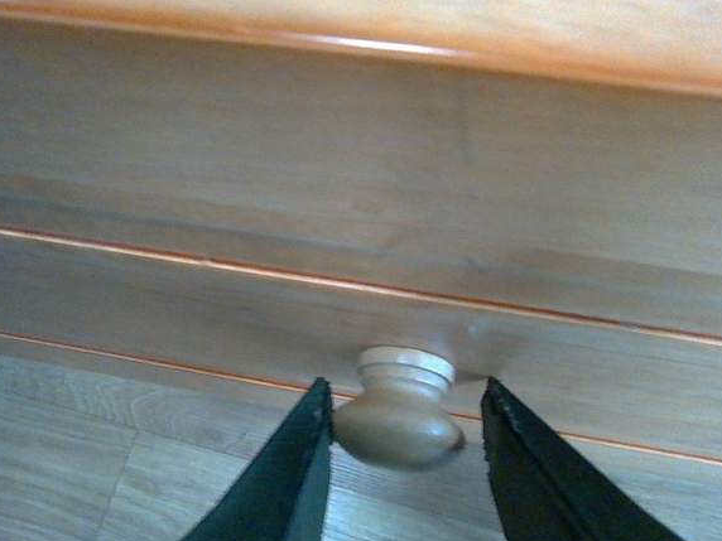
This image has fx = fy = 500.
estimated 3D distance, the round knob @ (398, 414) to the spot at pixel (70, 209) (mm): 60
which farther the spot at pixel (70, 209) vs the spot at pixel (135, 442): spot at pixel (135, 442)
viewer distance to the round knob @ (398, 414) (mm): 84
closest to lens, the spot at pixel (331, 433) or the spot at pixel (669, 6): spot at pixel (669, 6)
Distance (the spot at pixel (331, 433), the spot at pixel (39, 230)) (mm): 57
